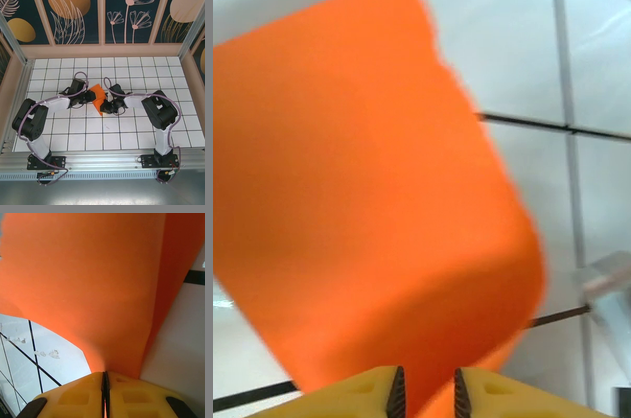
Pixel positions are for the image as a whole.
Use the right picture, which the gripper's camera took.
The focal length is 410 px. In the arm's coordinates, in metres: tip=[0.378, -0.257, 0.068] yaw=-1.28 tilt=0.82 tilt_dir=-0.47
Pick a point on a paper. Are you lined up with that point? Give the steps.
Paper: at (332, 202)
Going straight down, the gripper lands at: (325, 347)
Gap right in the picture ≈ 0.000 m
Gap up in the picture ≈ 0.050 m
Picture right, in the arm's axes = (cos(yaw), sin(yaw)) = (cos(-1.28), sin(-1.28)) = (0.287, -0.958)
Picture up, in the arm's axes = (-sin(yaw), cos(yaw)) = (0.958, 0.287)
Move = gap right × picture right + gap up × picture up = 0.000 × (0.287, -0.958) + 0.050 × (0.958, 0.287) = (0.048, 0.014) m
New position = tip + move = (0.378, -0.257) + (0.048, 0.014) = (0.426, -0.243) m
Length of the move = √(0.048² + 0.014²) = 0.050 m
Lined up (within 0.02 m)? 0.050 ≥ 0.02, so no
